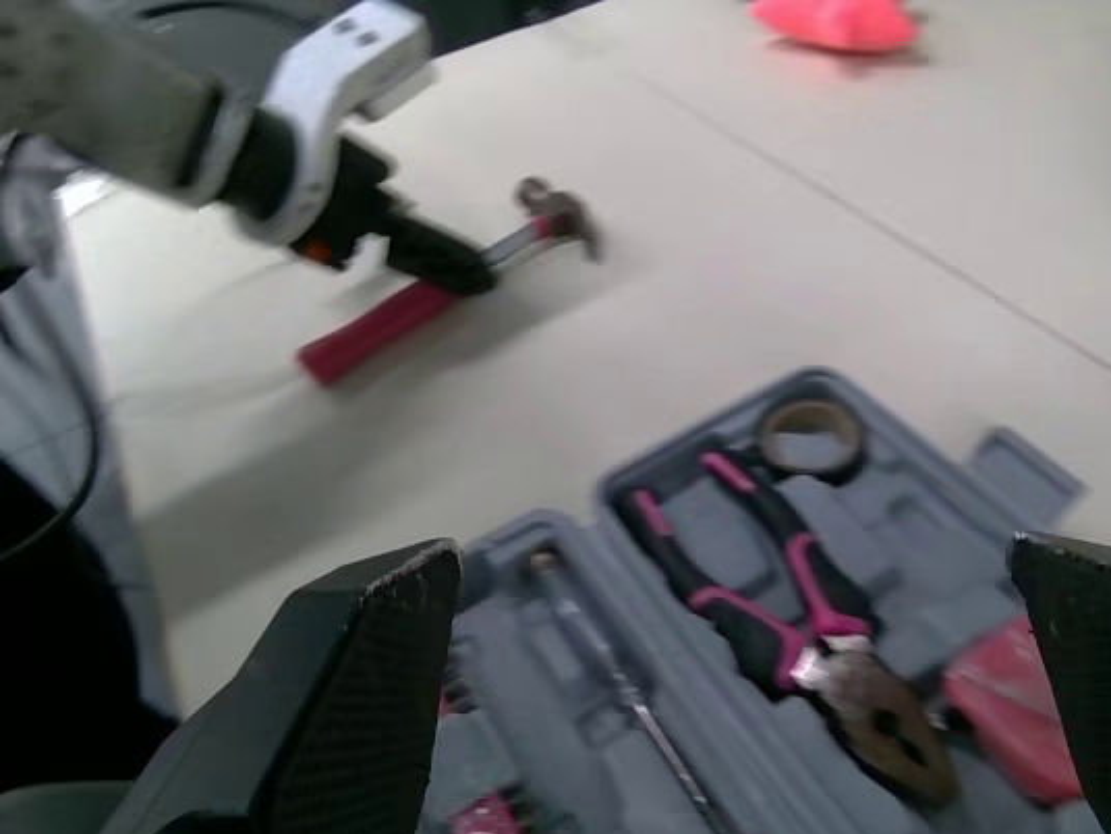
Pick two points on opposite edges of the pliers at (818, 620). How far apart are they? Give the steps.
True size: about 5.0 cm
Opposite edges: (749, 680), (858, 587)
Size in pixels = sqrt((858 - 749)^2 + (680 - 587)^2) = 143 px
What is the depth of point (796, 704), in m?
0.25
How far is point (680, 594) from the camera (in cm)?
28.6
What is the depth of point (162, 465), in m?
0.37
